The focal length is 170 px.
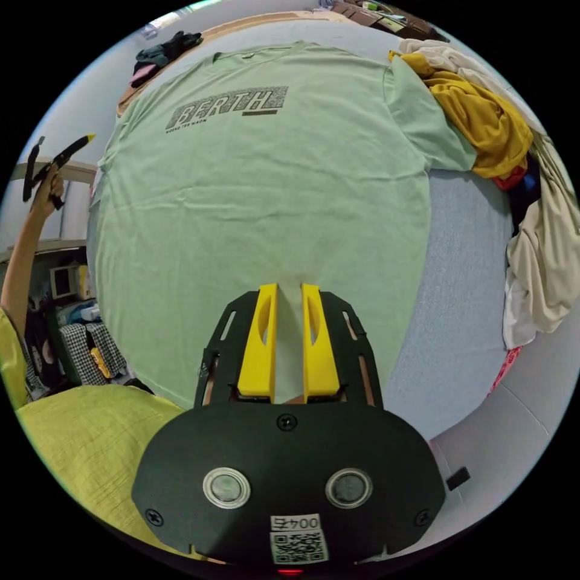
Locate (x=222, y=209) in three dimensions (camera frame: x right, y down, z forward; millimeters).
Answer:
(-100, -126, 217)

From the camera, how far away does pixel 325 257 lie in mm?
218

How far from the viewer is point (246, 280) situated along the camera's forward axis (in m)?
0.235

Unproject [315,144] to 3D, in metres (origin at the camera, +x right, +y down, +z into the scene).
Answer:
(0.035, -0.214, 0.183)

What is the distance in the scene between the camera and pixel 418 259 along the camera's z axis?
20.6cm

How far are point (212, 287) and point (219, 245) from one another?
0.064m

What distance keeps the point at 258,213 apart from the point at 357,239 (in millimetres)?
139

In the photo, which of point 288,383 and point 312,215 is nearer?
point 312,215

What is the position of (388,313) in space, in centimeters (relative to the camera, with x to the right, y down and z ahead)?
(14.3, 2.6, 22.6)

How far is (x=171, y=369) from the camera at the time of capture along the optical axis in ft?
0.969

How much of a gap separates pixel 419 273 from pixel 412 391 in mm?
232

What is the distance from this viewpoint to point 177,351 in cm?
28.1

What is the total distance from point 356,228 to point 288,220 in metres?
0.092

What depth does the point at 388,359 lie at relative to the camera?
24.2 cm

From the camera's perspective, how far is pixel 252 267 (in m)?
0.231

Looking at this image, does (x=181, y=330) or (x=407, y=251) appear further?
(x=181, y=330)

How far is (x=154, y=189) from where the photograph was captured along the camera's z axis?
0.720 ft

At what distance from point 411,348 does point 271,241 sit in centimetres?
28.2

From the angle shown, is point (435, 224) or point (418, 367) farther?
point (418, 367)

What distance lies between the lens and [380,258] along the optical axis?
0.693ft

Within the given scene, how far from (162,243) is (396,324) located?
411 millimetres
